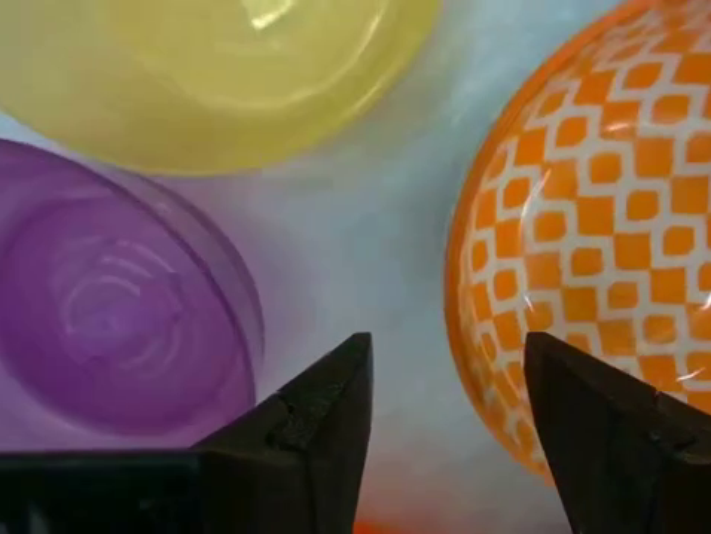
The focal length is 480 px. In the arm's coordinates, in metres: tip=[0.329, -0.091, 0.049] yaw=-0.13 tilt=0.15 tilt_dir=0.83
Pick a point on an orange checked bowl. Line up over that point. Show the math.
Orange checked bowl: at (684, 222)
Where the gripper would land: (421, 290)
Offset right in the image ≈ 0.077 m
Offset up in the image ≈ 0.025 m
Image right, in the arm's axes = (cos(yaw), sin(yaw)) = (cos(-0.13), sin(-0.13)) = (0.992, -0.130)
Image up, in the arm's axes = (-sin(yaw), cos(yaw)) = (0.130, 0.992)
Move = offset right * image right + offset up * image up = 0.077 * (0.992, -0.130) + 0.025 * (0.130, 0.992) = (0.080, 0.015) m
Target = tip + move = (0.329, -0.091) + (0.080, 0.015) = (0.409, -0.076) m
Length of the move = sqrt(0.080^2 + 0.015^2) = 0.081 m
Lined up to begin with (within 0.02 m)? 0.081 >= 0.02, so no
